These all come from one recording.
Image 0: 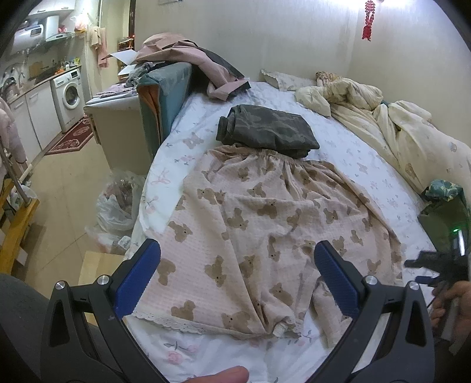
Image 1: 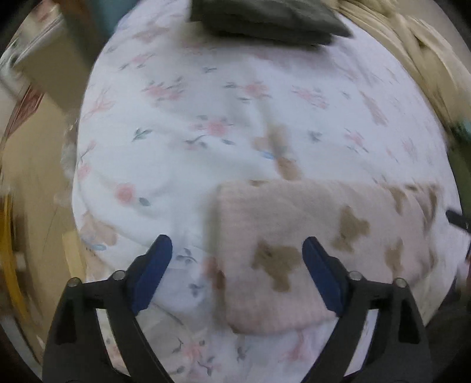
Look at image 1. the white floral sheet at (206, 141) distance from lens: 18.2 centimeters.
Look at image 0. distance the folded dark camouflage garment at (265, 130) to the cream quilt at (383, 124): 76.6 centimeters.
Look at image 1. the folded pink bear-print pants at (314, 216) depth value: 15.7 centimeters.
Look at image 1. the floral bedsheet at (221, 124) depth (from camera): 18.7 centimeters.
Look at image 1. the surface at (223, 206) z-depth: 15.4 centimeters.
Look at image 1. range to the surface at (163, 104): 19.3 centimeters.
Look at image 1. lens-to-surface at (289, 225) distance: 15.2 centimeters.
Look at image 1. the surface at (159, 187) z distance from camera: 16.3 centimeters.
